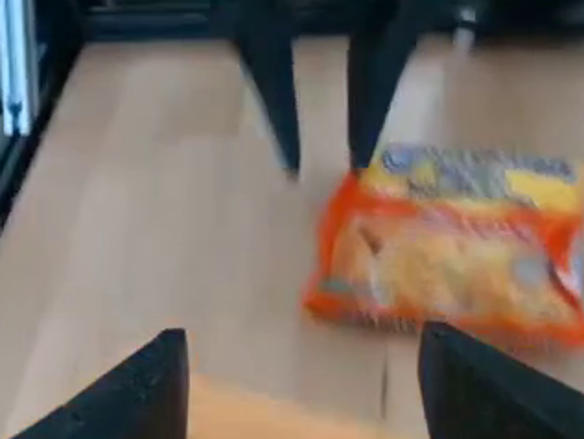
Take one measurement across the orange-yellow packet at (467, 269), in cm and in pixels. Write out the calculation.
Real size ≈ 12.8 cm
Endpoints: (319, 244), (577, 288)
Size in pixels = √((577 - 319)² + (288 - 244)²) = 262 px
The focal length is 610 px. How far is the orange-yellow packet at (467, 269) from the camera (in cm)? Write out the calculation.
Depth = focal length × real size / size in pixels = 610 × 12.8 / 262 = 29.8 cm
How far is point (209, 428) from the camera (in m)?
0.22
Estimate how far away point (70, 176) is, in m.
0.40
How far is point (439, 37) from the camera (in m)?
0.45
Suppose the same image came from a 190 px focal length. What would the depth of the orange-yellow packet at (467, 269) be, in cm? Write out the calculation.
Depth = focal length × real size / size in pixels = 190 × 12.8 / 262 = 9.3 cm
